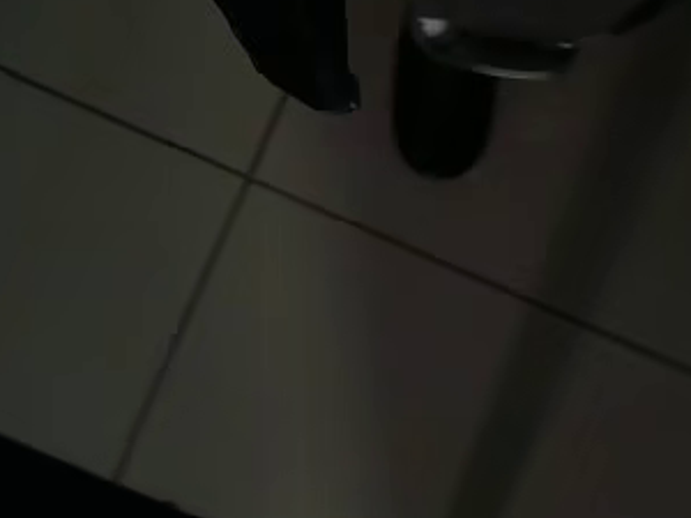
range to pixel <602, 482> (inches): 26.2
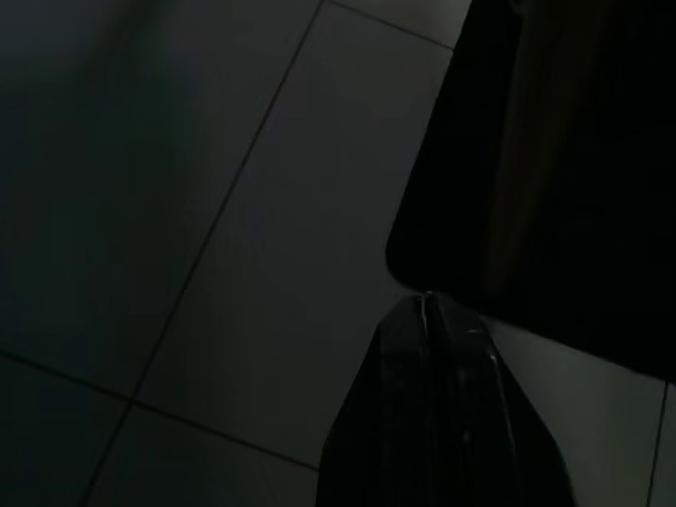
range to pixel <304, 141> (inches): 32.2
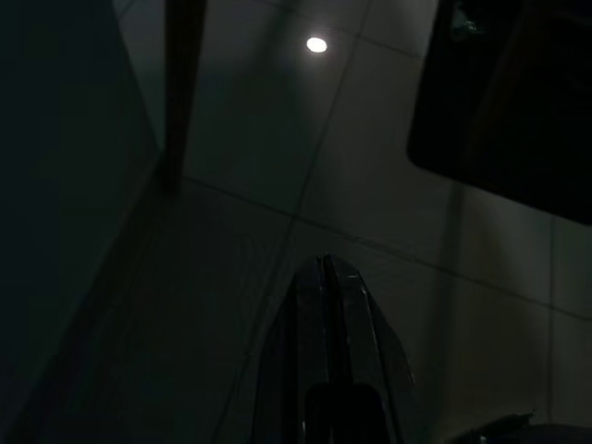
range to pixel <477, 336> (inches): 30.5
